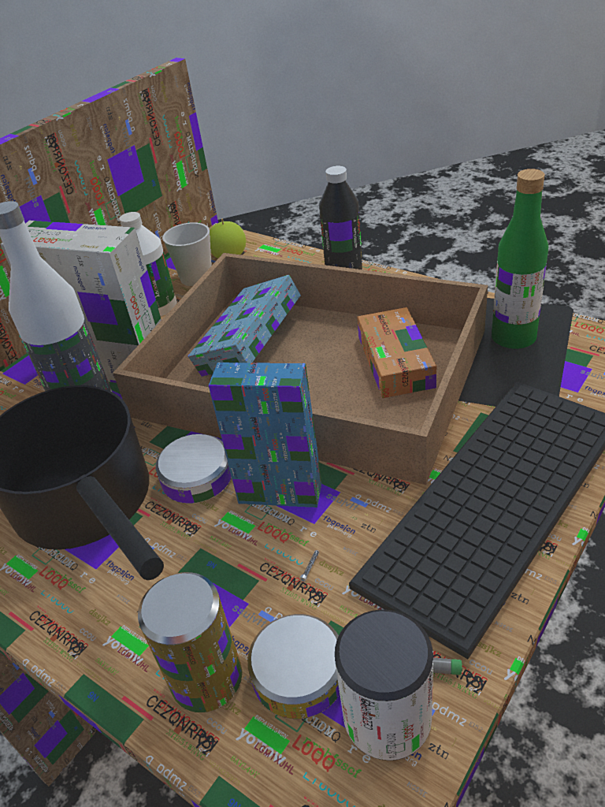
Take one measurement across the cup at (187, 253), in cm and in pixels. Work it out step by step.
True span ≈ 6.4 cm
Endpoints: (172, 260), (209, 244)
Span in the image = √((209 − 172)² + (260 − 244)²) = 40 px
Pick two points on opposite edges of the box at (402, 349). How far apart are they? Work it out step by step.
True span ≈ 7.7 cm
Endpoints: (368, 363), (424, 341)
Span in the image = √((424 − 368)² + (363 − 341)²) = 60 px
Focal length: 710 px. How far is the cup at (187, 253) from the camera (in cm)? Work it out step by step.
Depth = focal length × true span / span in the image = 710 × 6.4 / 40 = 113.6 cm
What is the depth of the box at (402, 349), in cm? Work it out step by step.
Depth = focal length × true span / span in the image = 710 × 7.7 / 60 = 91.1 cm
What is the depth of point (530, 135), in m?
3.50
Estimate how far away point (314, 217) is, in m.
3.23
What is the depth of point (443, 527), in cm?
72.8
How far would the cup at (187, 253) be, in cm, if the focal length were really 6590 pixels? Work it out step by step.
Depth = focal length × true span / span in the image = 6590 × 6.4 / 40 = 1054.4 cm
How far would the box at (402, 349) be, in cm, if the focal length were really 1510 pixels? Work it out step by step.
Depth = focal length × true span / span in the image = 1510 × 7.7 / 60 = 193.8 cm
